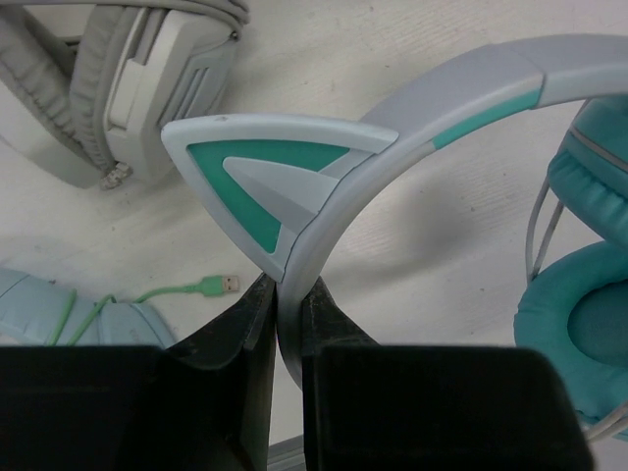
1. So how far away from us is the spot at (x=475, y=98) in this picture?
~8.3 centimetres.
2. what is distance of the spot at (x=52, y=302) to the camera
~24.2 centimetres.
3. Does the camera see the spot at (x=531, y=83) at a greater distance than the spot at (x=494, y=259)? (Y/N)
N.
4. How far is the spot at (x=52, y=302) to the spot at (x=494, y=259)?
~31.3 centimetres.
5. Quick one: depth of the spot at (x=417, y=152)?
~8.8 centimetres.
